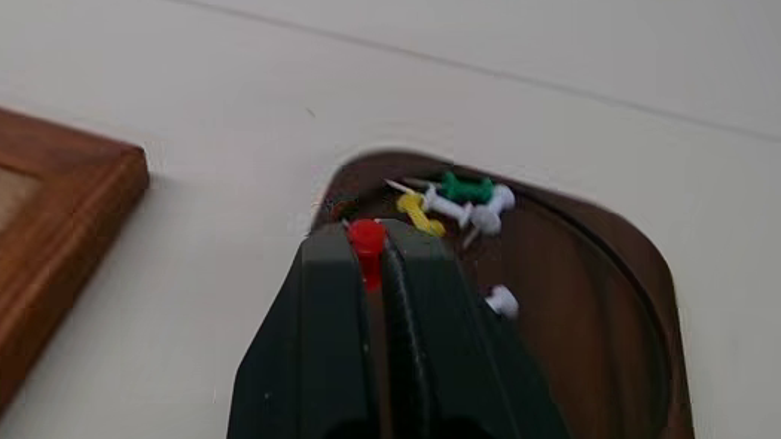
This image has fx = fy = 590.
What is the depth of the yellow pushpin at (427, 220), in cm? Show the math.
Real size ~ 1.5 cm
Opposite edges: (401, 194), (442, 235)
Size in pixels = sqrt((442 - 401)**2 + (235 - 194)**2) = 58 px
Distance = focal length * real size / size in pixels = 590 * 1.5 / 58 = 15.3 cm
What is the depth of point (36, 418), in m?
0.118
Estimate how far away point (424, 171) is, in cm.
16.5
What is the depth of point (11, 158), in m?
0.147
